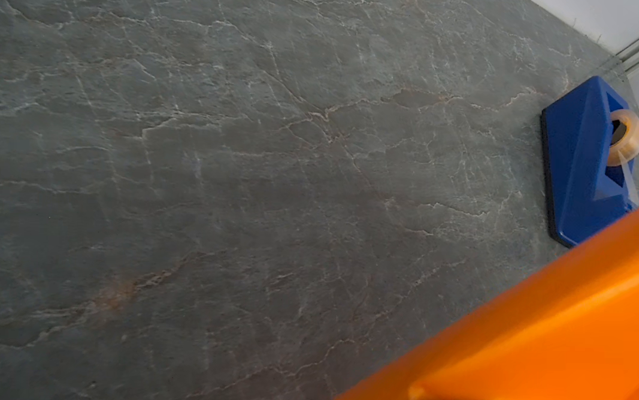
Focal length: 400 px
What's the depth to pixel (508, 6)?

It's roughly 467 millimetres from the lens.

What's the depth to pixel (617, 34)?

It's roughly 606 millimetres from the lens.

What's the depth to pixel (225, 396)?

It's roughly 188 millimetres from the lens.

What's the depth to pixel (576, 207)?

It's roughly 325 millimetres from the lens.

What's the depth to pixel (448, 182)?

It's roughly 304 millimetres from the lens.

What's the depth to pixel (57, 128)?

It's roughly 205 millimetres from the lens.

